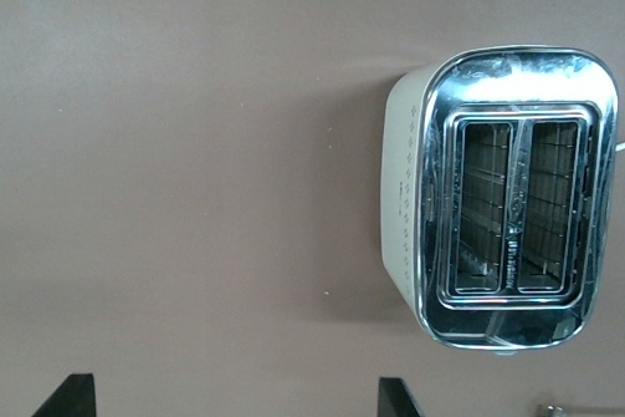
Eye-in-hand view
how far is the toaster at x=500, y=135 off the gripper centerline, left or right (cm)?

19.6 centimetres right

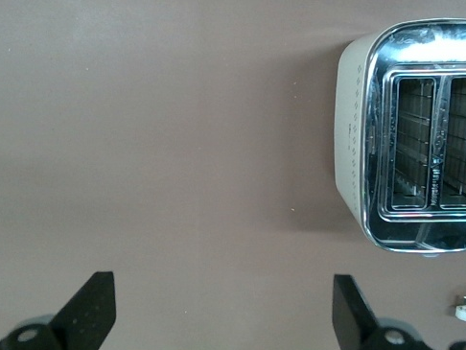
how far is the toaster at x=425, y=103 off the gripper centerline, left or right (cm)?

19.7 centimetres right

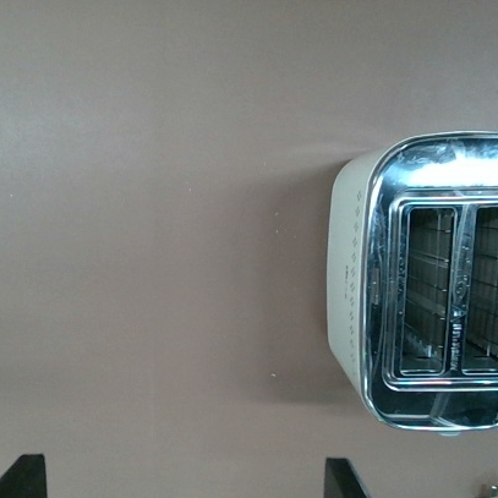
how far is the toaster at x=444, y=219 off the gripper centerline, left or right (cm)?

19.6 centimetres right

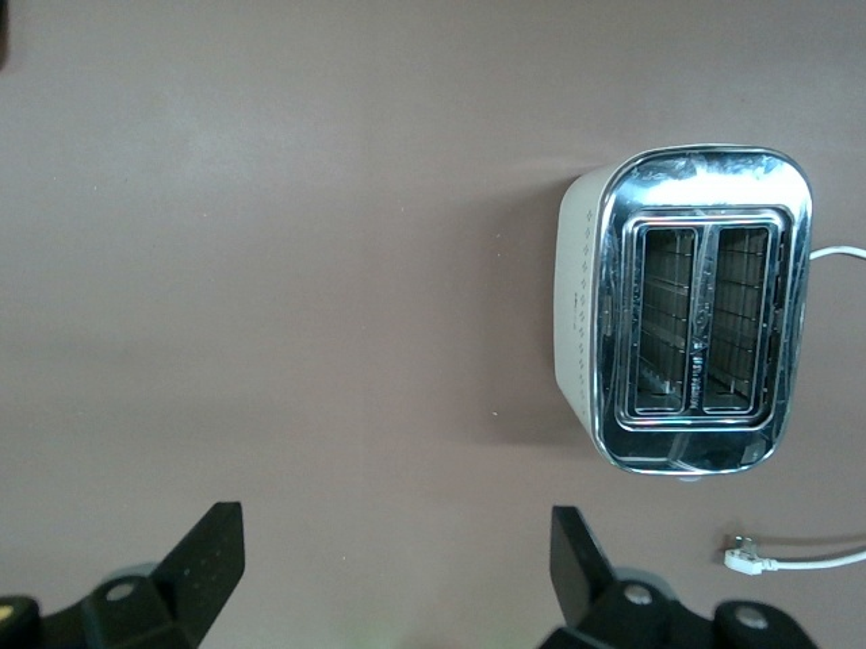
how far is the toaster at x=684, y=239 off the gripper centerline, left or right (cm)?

19.6 centimetres right

